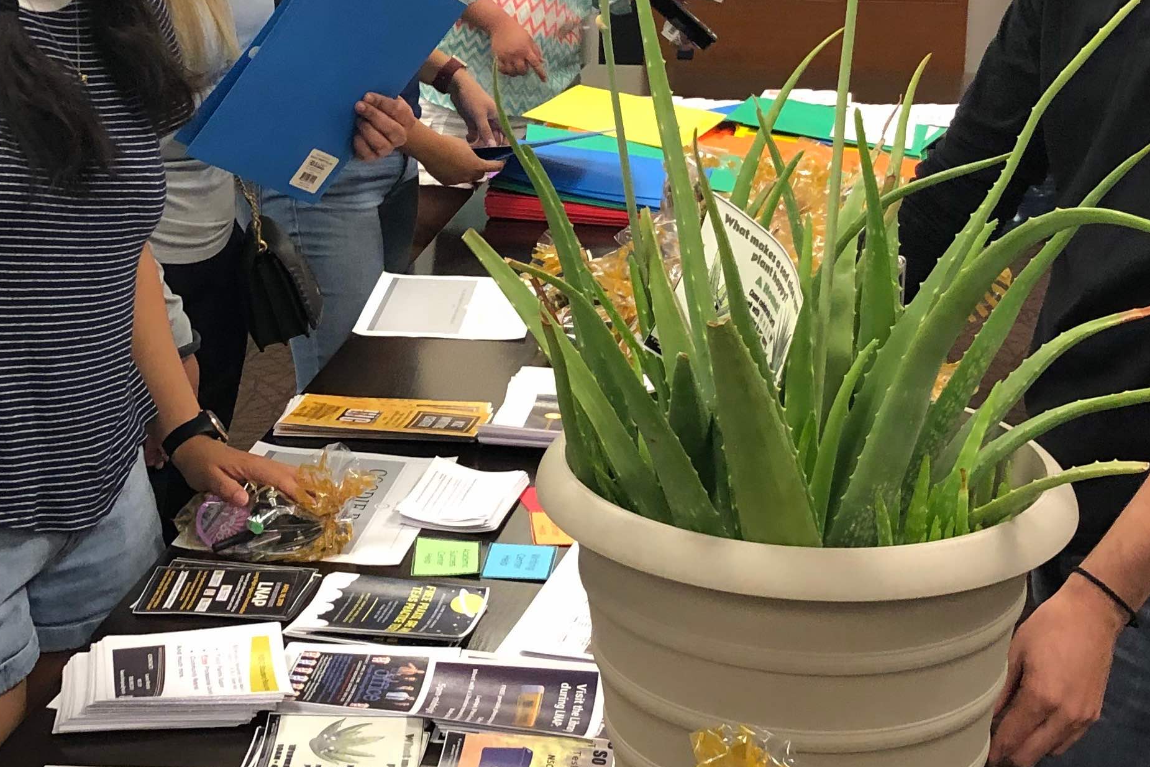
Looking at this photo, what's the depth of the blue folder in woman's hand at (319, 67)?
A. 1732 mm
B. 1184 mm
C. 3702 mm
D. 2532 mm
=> D
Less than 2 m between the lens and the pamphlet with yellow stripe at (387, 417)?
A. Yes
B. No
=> B
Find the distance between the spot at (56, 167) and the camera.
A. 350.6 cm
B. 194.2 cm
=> B
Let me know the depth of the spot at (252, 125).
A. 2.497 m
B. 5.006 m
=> A
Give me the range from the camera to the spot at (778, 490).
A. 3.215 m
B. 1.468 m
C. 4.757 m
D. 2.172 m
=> B
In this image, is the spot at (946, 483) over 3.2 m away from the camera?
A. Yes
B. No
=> B
